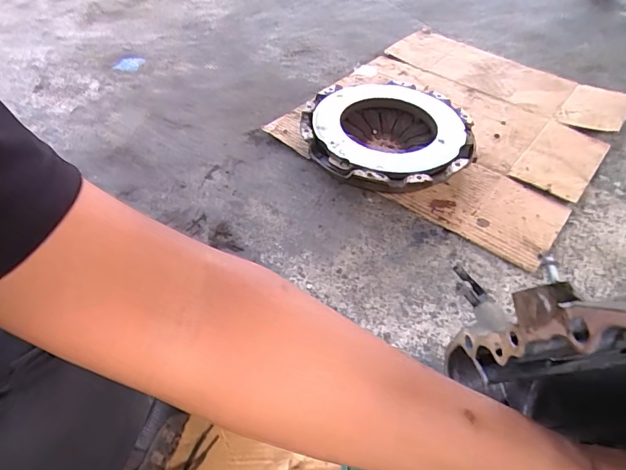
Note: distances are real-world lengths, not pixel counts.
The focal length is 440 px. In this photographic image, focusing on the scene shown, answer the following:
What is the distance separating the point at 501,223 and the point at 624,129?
0.413 meters

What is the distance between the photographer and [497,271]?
655 mm

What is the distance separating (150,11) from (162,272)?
4.099 feet

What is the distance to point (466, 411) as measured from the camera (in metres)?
0.250

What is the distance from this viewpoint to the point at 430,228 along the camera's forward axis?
2.304 feet

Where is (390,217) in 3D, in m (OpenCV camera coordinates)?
(0.128, -0.029, 0.718)

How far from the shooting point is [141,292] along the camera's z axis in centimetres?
21.4

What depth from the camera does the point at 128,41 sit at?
1080 millimetres

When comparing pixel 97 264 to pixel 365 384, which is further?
pixel 365 384

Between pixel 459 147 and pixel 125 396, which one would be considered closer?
pixel 125 396

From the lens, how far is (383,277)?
639mm

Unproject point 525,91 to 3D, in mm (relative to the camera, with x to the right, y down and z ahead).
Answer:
(481, -324, 987)

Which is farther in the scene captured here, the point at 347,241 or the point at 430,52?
the point at 430,52

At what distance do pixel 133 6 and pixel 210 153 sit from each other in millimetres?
747

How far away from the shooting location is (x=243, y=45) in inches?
42.21

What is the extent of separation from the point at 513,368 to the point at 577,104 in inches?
32.04

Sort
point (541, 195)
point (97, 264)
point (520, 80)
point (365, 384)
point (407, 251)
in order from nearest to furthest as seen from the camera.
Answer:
point (97, 264) → point (365, 384) → point (407, 251) → point (541, 195) → point (520, 80)

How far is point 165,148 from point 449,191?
0.527 metres

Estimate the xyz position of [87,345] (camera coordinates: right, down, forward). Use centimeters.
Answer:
(-11.1, 5.4, 21.4)

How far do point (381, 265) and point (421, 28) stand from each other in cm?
88.3

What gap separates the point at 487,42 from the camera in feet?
3.925

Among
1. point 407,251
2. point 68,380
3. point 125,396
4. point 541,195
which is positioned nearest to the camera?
point 68,380

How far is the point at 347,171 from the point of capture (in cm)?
71.3
